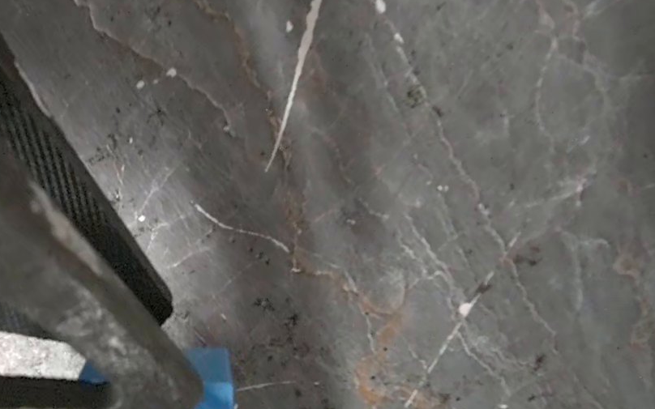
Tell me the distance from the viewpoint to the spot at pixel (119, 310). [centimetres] Its depth is about 7.4 cm.
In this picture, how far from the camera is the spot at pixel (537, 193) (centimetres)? That's 19.1 cm.
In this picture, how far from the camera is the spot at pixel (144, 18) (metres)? Approximately 0.159 m.
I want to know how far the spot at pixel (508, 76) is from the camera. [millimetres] Estimated at 184 mm.
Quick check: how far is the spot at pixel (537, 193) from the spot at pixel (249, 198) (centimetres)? Around 8.6 cm.
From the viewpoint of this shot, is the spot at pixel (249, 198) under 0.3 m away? Yes
